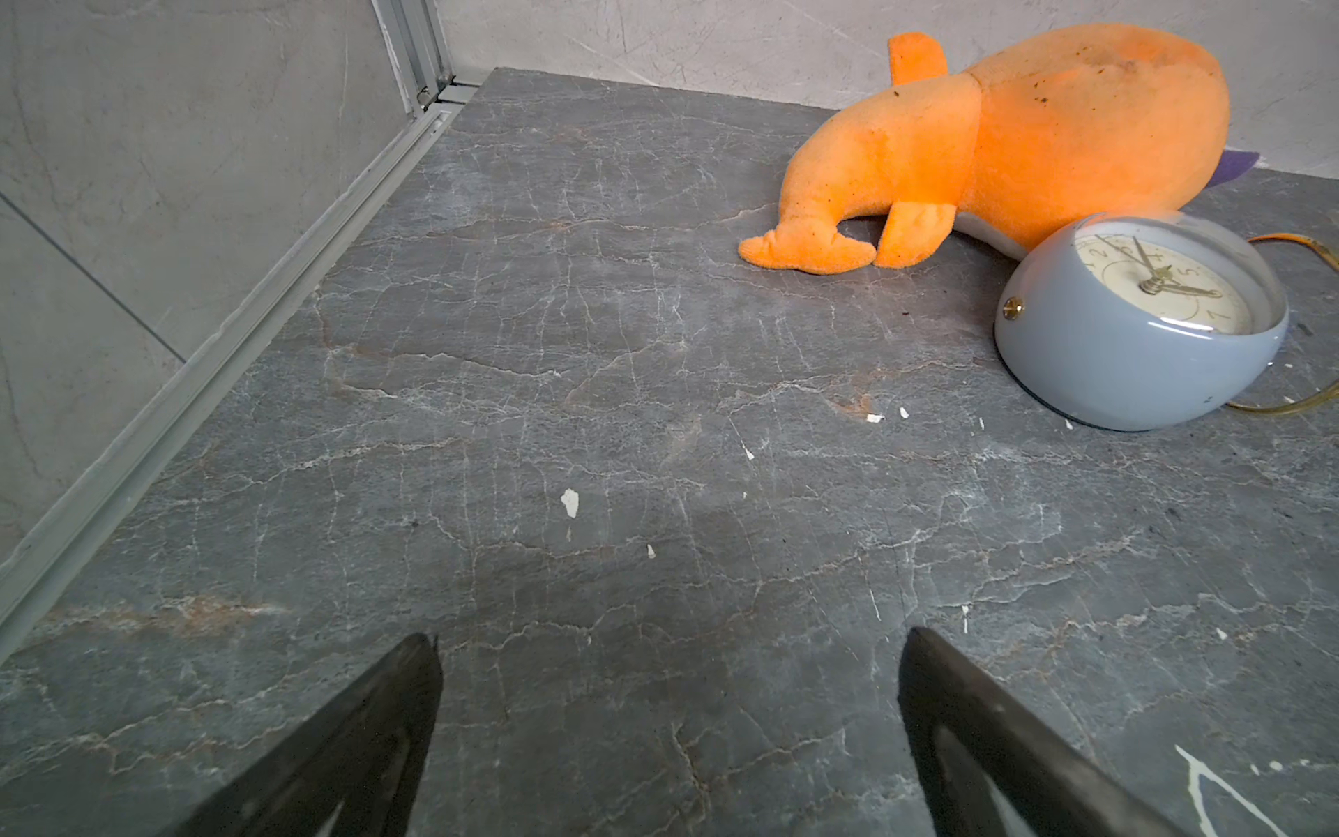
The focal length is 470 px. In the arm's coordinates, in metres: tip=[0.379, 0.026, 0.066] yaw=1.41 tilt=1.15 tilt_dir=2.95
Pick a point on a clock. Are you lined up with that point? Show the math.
Clock: at (1137, 326)
Where the gripper would land, going straight down: (659, 707)
Offset right in the image ≈ 0.175 m
Offset up in the image ≈ 0.106 m
Image right, in the arm's axes = (cos(yaw), sin(yaw)) = (cos(1.41), sin(1.41)) = (0.160, 0.987)
Image up, in the arm's axes = (-sin(yaw), cos(yaw)) = (-0.987, 0.160)
Move = offset right · image right + offset up · image up = 0.175 · (0.160, 0.987) + 0.106 · (-0.987, 0.160) = (-0.077, 0.190) m
New position = tip + move = (0.379, 0.026) + (-0.077, 0.190) = (0.302, 0.216) m
Distance to move = √((-0.077)² + 0.190²) = 0.205 m
Lined up (within 0.02 m)? 0.205 ≥ 0.02, so no
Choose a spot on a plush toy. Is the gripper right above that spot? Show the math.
Plush toy: at (1015, 137)
Where the gripper would land, going straight down: (659, 707)
Offset right in the image ≈ 0.164 m
Offset up in the image ≈ 0.206 m
Image right, in the arm's axes = (cos(yaw), sin(yaw)) = (cos(1.41), sin(1.41)) = (0.160, 0.987)
Image up, in the arm's axes = (-sin(yaw), cos(yaw)) = (-0.987, 0.160)
Move = offset right · image right + offset up · image up = 0.164 · (0.160, 0.987) + 0.206 · (-0.987, 0.160) = (-0.177, 0.195) m
New position = tip + move = (0.379, 0.026) + (-0.177, 0.195) = (0.202, 0.221) m
Distance to move = √((-0.177)² + 0.195²) = 0.263 m
Lined up (within 0.02 m)? 0.263 ≥ 0.02, so no
